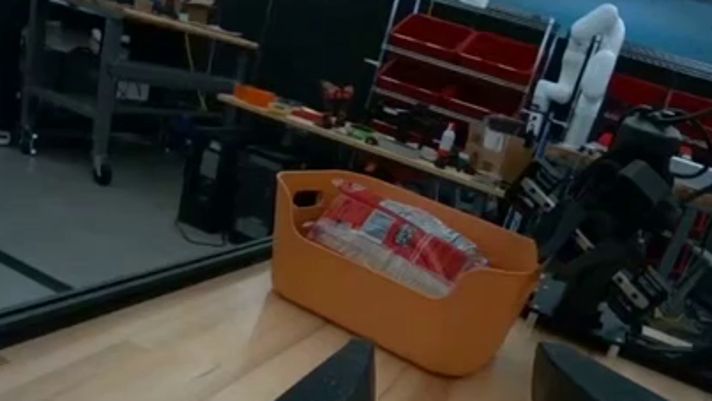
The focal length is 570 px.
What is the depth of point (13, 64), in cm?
361.4
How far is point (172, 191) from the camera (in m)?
3.805
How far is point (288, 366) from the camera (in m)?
0.480
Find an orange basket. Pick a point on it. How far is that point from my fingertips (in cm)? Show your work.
Where the fingertips would meet: at (462, 370), depth ≈ 11.0 cm
Orange basket: at (444, 332), depth ≈ 52.5 cm
Forward = object depth - fingertip depth = 52.5 - 11.0 = 41.5 cm
Right of the fingertips ≈ 2.1 cm
Down from the fingertips ≈ 3.8 cm
Distance = √(forward² + right² + down²) = √(41.5² + 2.1² + 3.8²) = 41.7 cm
